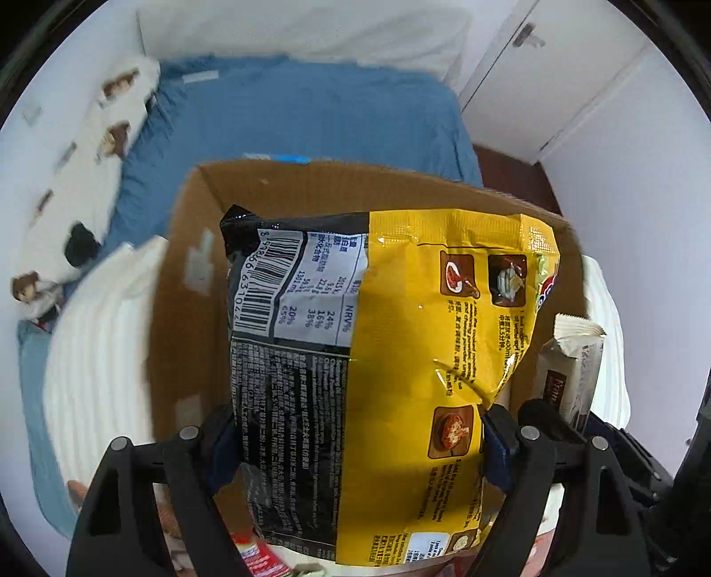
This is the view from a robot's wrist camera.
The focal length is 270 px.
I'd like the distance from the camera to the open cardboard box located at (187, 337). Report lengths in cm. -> 16.4
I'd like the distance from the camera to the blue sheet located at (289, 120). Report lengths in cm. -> 73.9
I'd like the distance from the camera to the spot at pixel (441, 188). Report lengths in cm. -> 19.1
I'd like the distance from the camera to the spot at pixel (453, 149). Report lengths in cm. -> 80.6
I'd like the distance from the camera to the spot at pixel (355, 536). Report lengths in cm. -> 6.8
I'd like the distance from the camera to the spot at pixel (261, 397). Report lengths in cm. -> 7.5
